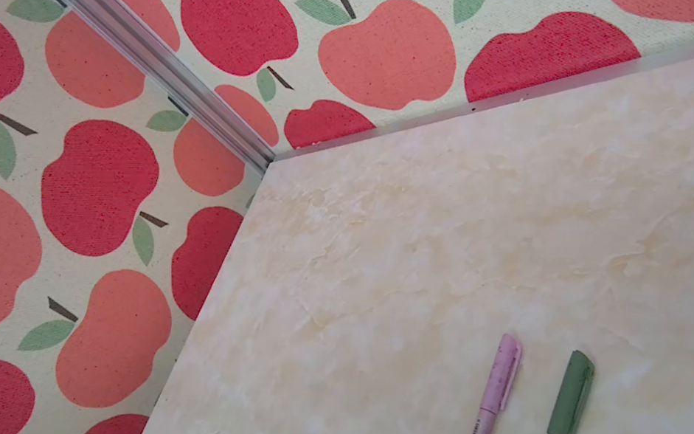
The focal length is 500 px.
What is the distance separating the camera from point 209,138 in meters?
0.847

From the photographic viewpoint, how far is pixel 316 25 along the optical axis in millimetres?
629

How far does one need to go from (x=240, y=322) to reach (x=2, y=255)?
299 mm

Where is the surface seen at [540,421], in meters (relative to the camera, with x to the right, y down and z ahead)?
(0.138, 0.136, 0.336)

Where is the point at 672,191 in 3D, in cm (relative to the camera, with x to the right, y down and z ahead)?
(24.4, -1.6, 37.0)

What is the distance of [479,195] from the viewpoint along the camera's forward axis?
0.495 m

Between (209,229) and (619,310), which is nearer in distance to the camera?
(619,310)

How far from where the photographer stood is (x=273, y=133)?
0.838 meters

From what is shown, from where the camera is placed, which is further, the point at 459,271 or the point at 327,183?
the point at 327,183

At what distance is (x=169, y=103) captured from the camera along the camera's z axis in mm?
803

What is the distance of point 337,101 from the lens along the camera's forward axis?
71.5 cm

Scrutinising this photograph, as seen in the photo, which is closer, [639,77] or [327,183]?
[639,77]

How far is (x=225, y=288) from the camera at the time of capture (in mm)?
719

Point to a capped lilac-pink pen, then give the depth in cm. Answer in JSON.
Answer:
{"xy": [484, 431], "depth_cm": 34.8}

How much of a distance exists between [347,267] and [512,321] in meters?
0.219

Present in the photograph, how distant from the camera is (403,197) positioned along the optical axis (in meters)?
0.570

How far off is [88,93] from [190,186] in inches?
7.26

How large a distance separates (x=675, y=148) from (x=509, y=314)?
0.175m
